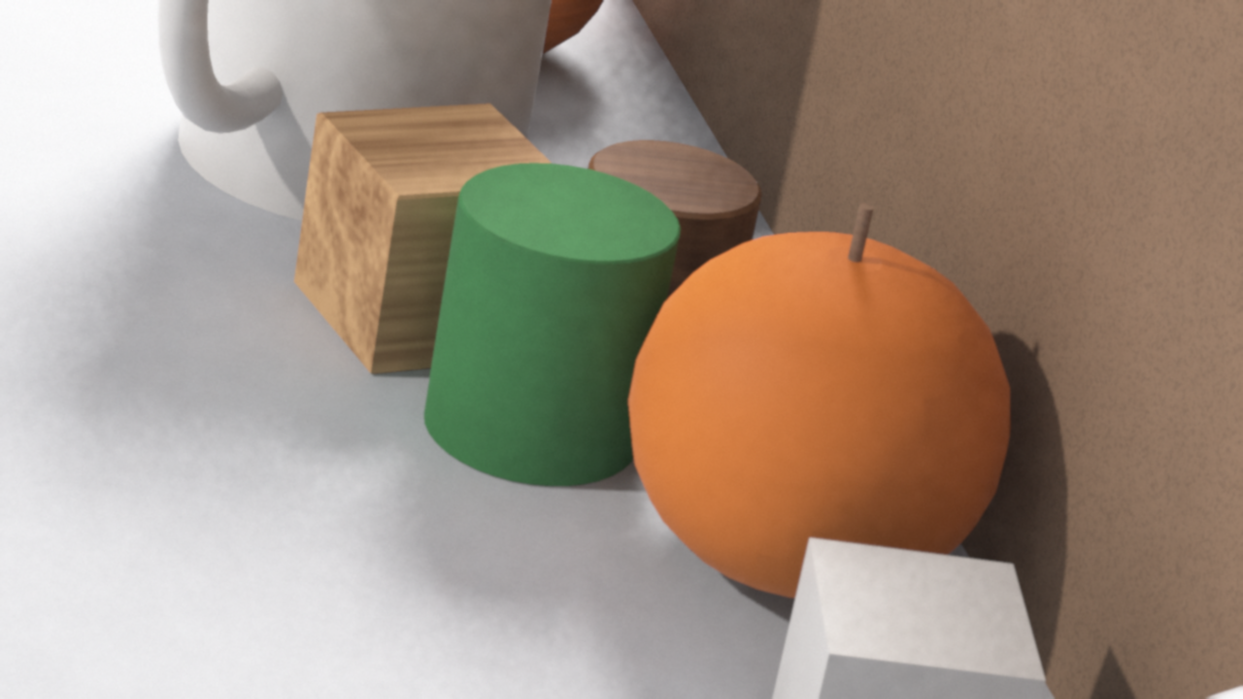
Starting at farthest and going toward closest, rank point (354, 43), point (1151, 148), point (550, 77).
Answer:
point (550, 77), point (354, 43), point (1151, 148)

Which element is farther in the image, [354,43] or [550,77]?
[550,77]

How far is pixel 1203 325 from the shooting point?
48.6cm

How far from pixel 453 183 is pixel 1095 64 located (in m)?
0.13

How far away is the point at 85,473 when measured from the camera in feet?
1.79

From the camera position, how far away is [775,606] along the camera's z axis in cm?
54.6

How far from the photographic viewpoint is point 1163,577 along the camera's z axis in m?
0.50

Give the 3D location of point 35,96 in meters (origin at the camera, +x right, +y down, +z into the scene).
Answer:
(-0.131, -0.056, 0.684)

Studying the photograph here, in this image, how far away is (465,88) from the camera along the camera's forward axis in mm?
644

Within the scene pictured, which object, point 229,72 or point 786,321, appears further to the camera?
point 229,72

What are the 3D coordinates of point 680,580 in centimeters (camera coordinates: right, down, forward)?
(1.1, 4.1, 54.8)

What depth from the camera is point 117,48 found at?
716 mm

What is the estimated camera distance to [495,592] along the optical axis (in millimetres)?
534

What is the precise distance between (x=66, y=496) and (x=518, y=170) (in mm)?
106

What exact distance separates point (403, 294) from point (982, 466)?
125 mm

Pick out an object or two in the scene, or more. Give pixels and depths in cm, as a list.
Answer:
- cylinder [547,321]: 55.3 cm

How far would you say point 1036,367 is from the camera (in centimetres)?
54.7

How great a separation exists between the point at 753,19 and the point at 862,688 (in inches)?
10.45
